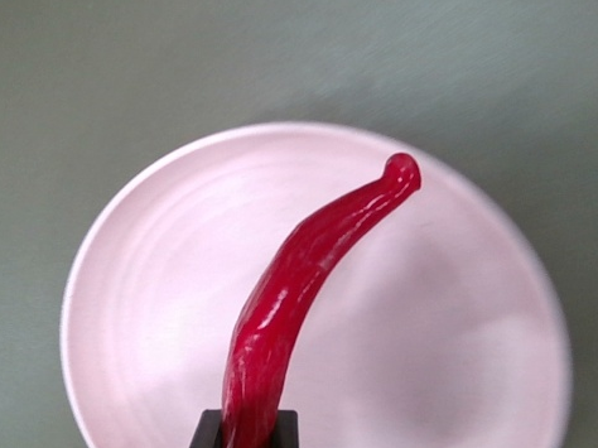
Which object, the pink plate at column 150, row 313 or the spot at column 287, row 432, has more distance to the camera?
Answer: the pink plate at column 150, row 313
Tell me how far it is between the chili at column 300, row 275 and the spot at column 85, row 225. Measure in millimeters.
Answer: around 126 mm
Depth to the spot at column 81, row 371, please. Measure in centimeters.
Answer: around 20.8 cm
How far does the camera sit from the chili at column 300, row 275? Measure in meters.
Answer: around 0.136 m
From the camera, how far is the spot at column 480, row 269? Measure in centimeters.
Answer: around 17.8 cm
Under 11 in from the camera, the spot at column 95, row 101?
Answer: yes
